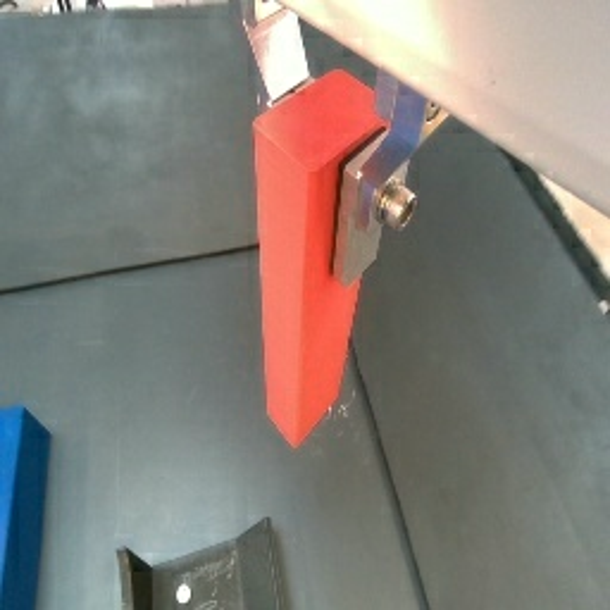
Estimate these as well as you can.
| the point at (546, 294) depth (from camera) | 30.0cm. |
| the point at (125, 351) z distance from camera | 39.8cm. |
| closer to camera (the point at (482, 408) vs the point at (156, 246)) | The point at (482, 408). |
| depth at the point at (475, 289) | 33.7cm. |
